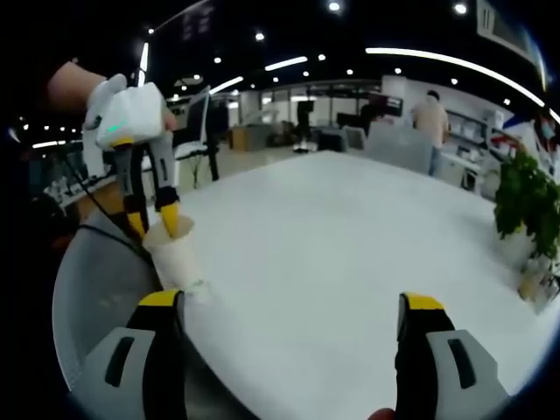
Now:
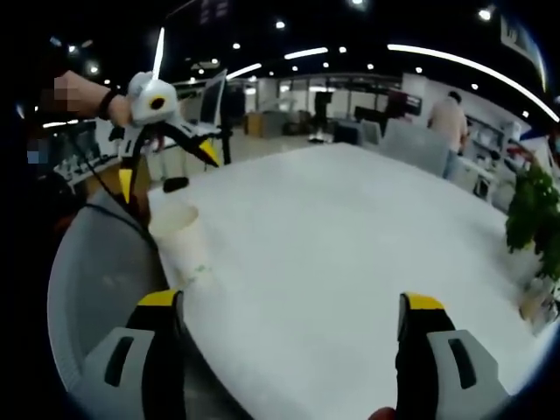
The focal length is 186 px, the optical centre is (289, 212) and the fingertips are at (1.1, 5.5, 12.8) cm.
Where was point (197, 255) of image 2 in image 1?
[194, 269]
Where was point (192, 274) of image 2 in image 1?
[191, 288]
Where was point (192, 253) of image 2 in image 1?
[190, 267]
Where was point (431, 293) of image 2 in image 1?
[430, 293]
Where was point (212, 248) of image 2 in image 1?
[207, 262]
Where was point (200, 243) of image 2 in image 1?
[197, 257]
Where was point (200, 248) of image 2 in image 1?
[197, 262]
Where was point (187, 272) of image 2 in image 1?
[185, 286]
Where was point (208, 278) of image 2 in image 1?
[206, 292]
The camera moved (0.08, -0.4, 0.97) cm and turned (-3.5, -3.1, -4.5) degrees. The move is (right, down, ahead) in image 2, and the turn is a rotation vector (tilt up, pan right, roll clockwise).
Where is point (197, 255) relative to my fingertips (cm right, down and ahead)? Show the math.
Match in image 1: (194, 269)
Lens distortion: too large to triangulate
Depth by eye ≈ 21.5 cm
Right of the camera ≈ -11.8 cm
Down from the camera ≈ 5.5 cm
From the fingertips = (right, down, depth) − fingertips = (-11.8, 5.5, 21.5) − (1.1, 5.5, 12.8) = (-12.9, 0.0, 8.7) cm
Is that point where the fingertips would close? no
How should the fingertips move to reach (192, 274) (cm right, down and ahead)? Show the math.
Match in image 1: (191, 288)
Lens distortion: too large to triangulate
Depth by eye ≈ 22.6 cm
Right of the camera ≈ -13.5 cm
Down from the camera ≈ 8.6 cm
From the fingertips = (right, down, depth) − fingertips = (-13.5, 8.6, 22.6) − (1.1, 5.5, 12.8) = (-14.6, 3.1, 9.8) cm
Is that point where the fingertips would close? no
